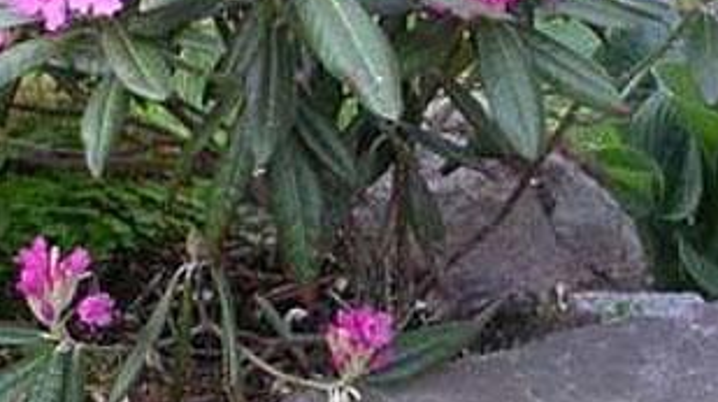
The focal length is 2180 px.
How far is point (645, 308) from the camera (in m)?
3.327
